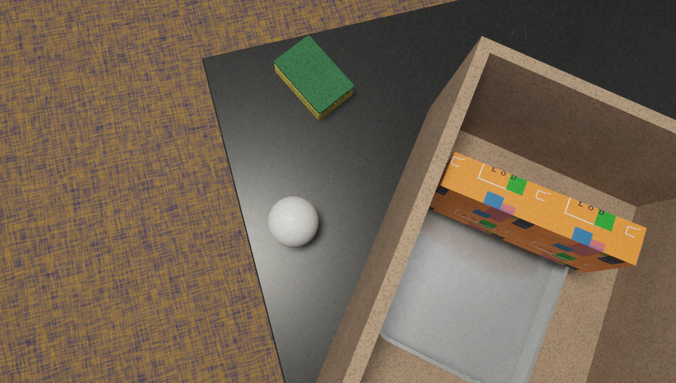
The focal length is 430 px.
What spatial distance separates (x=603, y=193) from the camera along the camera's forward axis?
547 mm

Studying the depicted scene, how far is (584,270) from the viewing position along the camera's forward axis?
1.505 ft

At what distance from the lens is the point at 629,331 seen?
1.543 ft

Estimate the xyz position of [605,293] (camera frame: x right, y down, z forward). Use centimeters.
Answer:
(32.3, 12.3, 52.3)

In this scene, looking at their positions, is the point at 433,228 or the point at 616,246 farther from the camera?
the point at 433,228

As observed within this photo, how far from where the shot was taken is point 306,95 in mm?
519

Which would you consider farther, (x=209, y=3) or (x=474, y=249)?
(x=209, y=3)

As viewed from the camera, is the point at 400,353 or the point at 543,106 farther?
the point at 400,353

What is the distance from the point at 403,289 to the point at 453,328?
72 mm

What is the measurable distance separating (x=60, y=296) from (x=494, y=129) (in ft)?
4.475

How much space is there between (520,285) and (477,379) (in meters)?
0.119

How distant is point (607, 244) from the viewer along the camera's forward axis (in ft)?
1.274

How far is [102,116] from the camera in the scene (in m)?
1.431

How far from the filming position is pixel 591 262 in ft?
1.397

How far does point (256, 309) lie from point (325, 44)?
0.993 meters

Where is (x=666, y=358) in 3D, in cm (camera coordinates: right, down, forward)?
(31.3, 15.9, 41.2)

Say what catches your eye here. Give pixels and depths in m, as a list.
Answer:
- box [536, 217]: 0.397 m
- tray [473, 302]: 0.507 m
- sponge [313, 77]: 0.524 m
- ball [293, 221]: 0.459 m

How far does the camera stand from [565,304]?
517 mm
